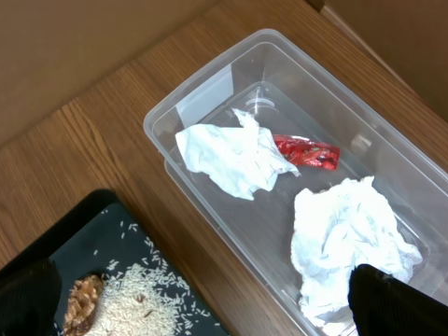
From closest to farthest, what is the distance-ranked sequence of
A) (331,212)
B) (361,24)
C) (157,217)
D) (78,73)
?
(331,212) < (157,217) < (78,73) < (361,24)

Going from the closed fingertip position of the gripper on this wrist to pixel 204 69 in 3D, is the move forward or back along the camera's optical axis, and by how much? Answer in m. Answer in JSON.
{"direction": "forward", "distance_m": 0.229}

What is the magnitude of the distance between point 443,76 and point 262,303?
36.6cm

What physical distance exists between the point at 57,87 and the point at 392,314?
0.460 m

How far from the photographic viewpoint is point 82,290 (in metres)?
0.341

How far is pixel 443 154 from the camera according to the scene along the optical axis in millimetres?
402

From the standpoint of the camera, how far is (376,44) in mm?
469

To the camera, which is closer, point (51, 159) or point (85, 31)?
point (85, 31)

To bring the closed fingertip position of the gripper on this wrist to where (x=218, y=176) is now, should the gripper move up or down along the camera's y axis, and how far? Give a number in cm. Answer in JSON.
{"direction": "up", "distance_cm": 2.5}

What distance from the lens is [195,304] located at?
13.76 inches

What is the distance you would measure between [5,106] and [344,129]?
1.405ft

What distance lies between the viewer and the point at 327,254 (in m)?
0.338

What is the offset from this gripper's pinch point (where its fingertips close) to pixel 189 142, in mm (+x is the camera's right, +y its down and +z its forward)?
(-36, -65, 266)

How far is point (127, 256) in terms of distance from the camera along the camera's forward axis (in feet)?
1.206

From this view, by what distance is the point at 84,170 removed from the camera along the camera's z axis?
1.345 feet

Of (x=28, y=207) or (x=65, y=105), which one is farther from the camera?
(x=65, y=105)

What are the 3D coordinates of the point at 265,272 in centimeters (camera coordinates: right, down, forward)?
(4.8, 12.2, 35.6)

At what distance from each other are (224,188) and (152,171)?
11.0cm

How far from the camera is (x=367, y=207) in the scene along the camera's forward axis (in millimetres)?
358

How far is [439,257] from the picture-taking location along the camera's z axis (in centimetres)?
35.5

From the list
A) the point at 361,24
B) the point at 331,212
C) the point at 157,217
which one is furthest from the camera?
the point at 361,24

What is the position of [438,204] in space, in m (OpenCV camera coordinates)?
(0.215, 0.037, 0.314)

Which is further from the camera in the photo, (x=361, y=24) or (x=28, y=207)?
(x=361, y=24)

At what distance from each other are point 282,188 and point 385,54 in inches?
10.58

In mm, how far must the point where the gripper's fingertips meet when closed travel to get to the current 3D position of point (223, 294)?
285

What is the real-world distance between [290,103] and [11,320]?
1.268ft

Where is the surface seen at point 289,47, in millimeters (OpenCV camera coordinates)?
(70, -131, 333)
